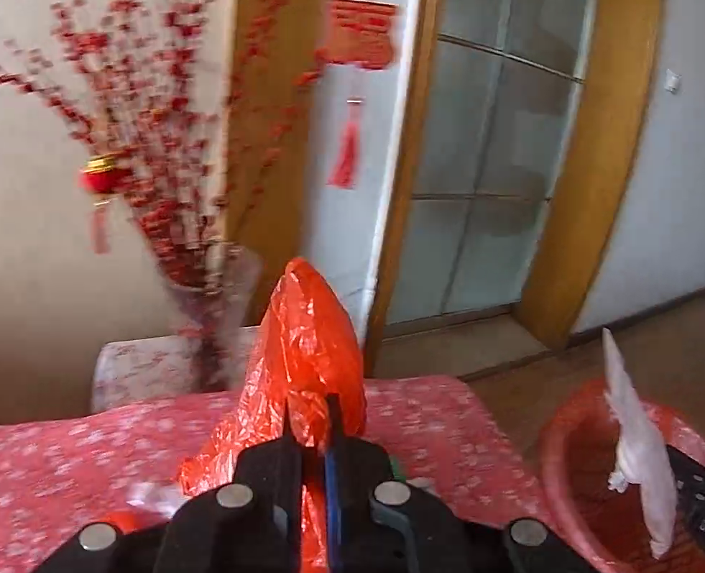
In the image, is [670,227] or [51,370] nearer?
[51,370]

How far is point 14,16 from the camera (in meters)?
0.455

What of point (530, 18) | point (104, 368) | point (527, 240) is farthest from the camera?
point (527, 240)

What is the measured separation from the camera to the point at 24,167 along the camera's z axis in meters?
0.596

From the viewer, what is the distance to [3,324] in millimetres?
706

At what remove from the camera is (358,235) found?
3.250ft

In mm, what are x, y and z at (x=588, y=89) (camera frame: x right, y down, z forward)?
(904, -741, 1379)

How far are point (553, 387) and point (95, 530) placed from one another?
1.739m

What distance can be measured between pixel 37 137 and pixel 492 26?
4.188 ft

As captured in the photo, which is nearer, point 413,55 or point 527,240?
point 413,55

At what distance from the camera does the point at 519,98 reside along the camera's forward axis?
4.462ft

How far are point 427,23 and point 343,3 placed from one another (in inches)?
22.09

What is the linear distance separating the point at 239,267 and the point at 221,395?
23.4 centimetres

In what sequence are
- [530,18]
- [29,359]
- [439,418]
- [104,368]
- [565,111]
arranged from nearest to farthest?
[439,418] → [104,368] → [29,359] → [530,18] → [565,111]

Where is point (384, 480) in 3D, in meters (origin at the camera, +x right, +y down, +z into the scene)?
(0.007, 0.039, 0.084)

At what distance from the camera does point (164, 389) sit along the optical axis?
0.651 metres

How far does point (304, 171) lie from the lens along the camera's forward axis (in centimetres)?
82.9

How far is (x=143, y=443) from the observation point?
1.068ft

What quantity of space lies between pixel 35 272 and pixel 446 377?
2.495 ft

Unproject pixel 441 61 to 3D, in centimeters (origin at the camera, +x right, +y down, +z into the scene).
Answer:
(27.5, -66.4, 117.3)

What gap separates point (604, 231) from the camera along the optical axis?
1.441m

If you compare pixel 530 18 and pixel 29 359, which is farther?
pixel 530 18

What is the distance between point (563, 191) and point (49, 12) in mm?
1717
